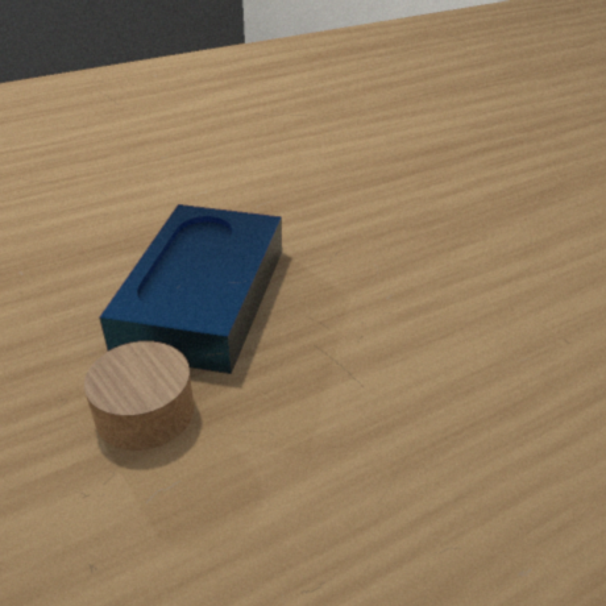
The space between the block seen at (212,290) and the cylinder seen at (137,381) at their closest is 9 mm.
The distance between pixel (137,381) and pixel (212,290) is 63 mm.
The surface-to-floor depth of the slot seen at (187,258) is 4 mm.
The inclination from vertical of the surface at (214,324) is 90 degrees.
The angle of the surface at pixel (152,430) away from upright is 0 degrees.
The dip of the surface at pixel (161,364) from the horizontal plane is 0 degrees.
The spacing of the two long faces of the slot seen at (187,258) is 31 mm.
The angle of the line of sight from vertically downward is 51 degrees.
